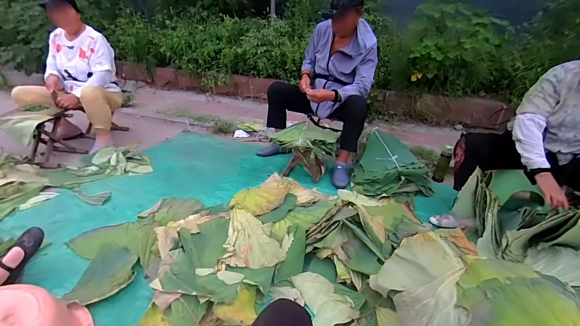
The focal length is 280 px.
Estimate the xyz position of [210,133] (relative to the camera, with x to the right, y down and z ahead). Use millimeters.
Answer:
(-678, -253, 2365)

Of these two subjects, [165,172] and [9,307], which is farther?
[165,172]

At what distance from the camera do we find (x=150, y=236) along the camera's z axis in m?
1.192

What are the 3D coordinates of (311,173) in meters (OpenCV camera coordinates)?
(0.139, 0.065, 1.777)

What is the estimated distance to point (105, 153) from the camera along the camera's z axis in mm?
1835

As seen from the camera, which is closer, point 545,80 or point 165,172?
point 545,80

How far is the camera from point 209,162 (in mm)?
1864

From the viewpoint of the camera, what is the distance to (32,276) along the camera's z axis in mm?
1038

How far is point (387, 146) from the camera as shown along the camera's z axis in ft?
5.490

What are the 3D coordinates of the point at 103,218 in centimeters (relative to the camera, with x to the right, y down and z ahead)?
(-91.6, 27.1, 137.3)

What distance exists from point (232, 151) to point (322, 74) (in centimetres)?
83.6

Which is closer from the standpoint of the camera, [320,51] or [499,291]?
[499,291]

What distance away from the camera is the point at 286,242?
1.153 meters

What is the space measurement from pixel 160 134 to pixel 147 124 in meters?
0.245

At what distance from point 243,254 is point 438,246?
698 mm

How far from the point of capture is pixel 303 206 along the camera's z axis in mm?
1385

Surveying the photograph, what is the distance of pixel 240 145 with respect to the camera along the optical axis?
7.001 feet

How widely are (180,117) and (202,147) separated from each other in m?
0.702

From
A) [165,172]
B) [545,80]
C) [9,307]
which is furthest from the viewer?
[165,172]

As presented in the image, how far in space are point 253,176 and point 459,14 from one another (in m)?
2.056

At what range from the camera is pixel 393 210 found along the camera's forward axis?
1.436 meters

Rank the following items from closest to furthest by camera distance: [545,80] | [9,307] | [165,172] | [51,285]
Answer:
[9,307] → [51,285] → [545,80] → [165,172]

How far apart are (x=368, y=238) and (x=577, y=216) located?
2.743 feet
